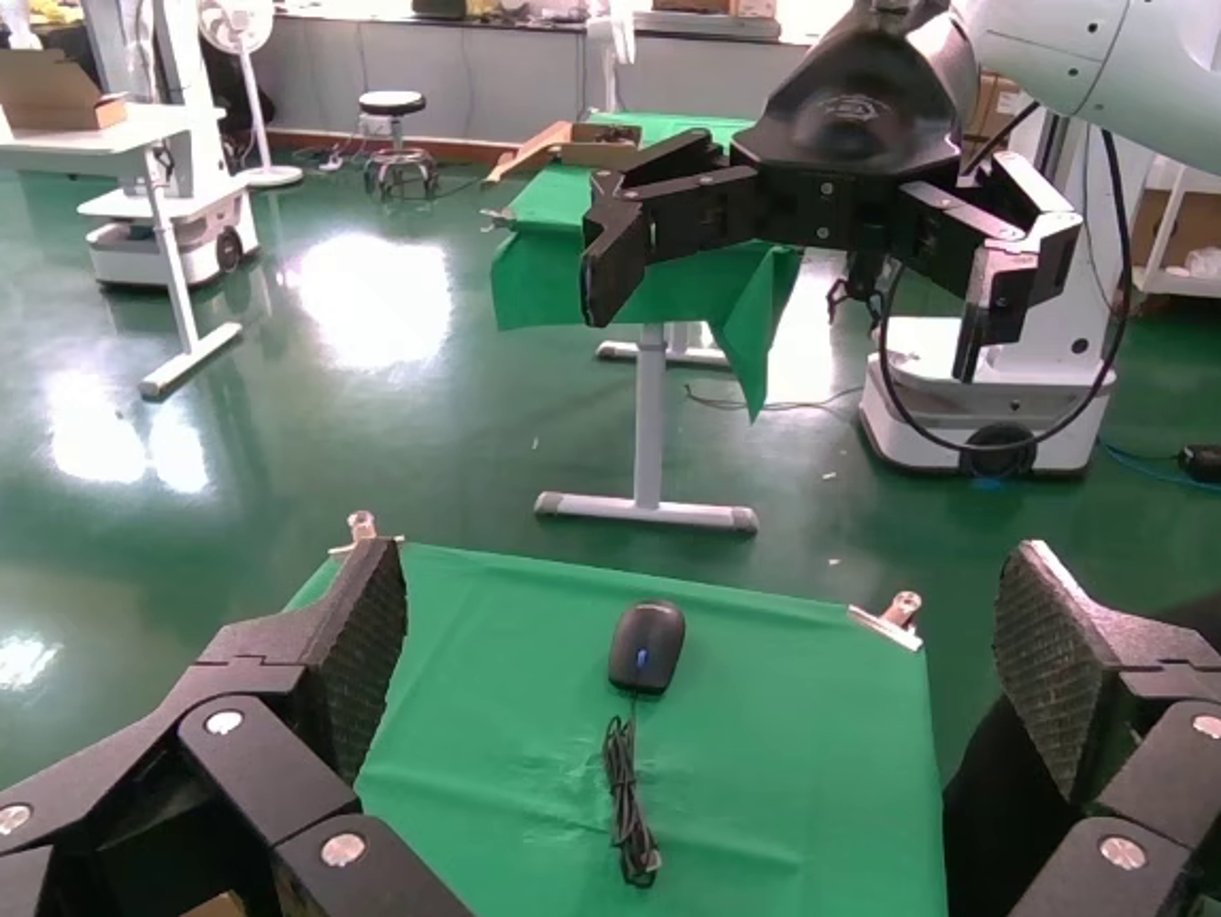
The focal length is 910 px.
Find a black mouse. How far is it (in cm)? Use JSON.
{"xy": [651, 626], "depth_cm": 81.9}
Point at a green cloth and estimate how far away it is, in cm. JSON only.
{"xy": [790, 788], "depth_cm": 72.0}
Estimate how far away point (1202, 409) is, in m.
2.538
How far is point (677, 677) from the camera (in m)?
0.806
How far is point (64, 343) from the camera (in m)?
2.712
